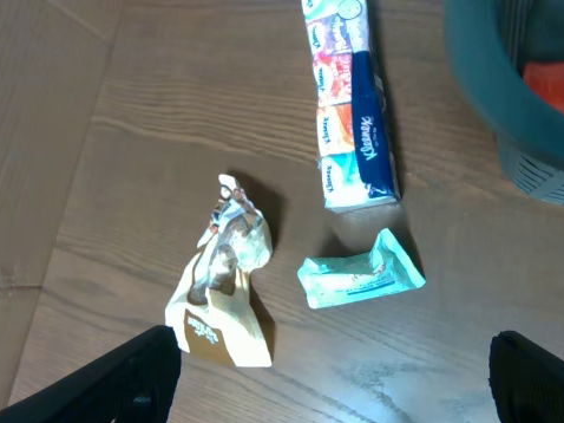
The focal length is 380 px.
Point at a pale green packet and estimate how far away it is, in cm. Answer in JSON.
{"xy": [376, 273], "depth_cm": 36.7}
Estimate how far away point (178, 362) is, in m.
0.098
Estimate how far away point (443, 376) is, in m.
0.390
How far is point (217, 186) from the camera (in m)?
0.499
